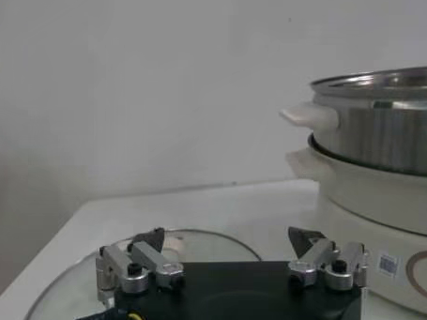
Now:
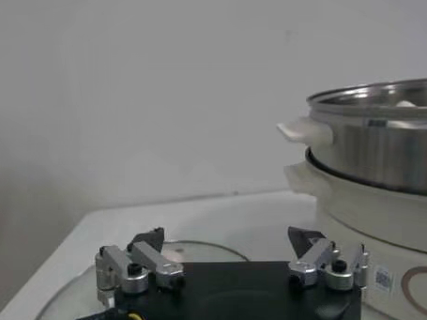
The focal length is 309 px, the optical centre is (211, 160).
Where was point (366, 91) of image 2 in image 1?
[369, 78]
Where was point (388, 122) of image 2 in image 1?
[394, 103]
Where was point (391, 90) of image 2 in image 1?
[395, 78]
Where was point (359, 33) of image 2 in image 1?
[362, 21]
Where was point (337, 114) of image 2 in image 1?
[341, 97]
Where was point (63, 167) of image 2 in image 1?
[61, 156]
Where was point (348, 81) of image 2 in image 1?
[350, 70]
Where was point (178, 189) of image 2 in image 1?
[177, 178]
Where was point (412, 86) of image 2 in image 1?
[415, 74]
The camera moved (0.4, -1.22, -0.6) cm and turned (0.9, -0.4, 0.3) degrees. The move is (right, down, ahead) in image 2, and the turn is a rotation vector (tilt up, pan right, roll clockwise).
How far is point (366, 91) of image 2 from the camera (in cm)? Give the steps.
Match in image 1: (369, 78)
Lens distortion: small
With the camera's turn undone = (369, 78) rotated by (-0.9, 0.4, -0.3) degrees = (371, 82)
Shift in y = 82 - 91 = -9 px, too small to triangulate
Depth ≈ 46.1 cm
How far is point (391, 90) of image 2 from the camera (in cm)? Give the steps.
Match in image 1: (395, 78)
Lens distortion: small
With the camera's turn undone = (395, 78) rotated by (-0.9, 0.4, -0.3) degrees = (397, 82)
Shift in y = 82 - 90 = -8 px, too small to triangulate
Depth ≈ 46.3 cm
